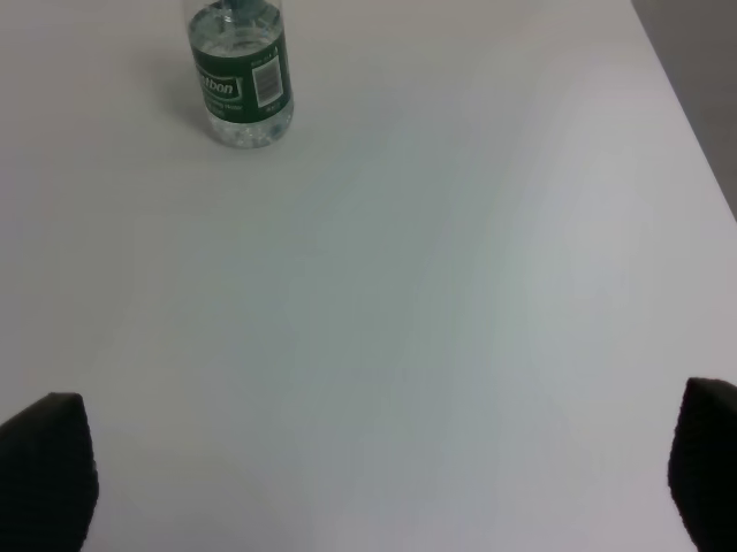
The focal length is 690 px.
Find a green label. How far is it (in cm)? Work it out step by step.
Location: (240, 85)
Endpoints: (202, 89), (288, 74)
Span in pixels = √((288 − 202)² + (89 − 74)²) = 87 px
True span ≈ 5.7 cm
Depth = focal length × true span ÷ span in pixels = 690 × 5.7 ÷ 87 = 45.2 cm
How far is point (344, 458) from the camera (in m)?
0.349
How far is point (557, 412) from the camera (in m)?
0.366
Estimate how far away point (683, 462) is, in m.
0.120
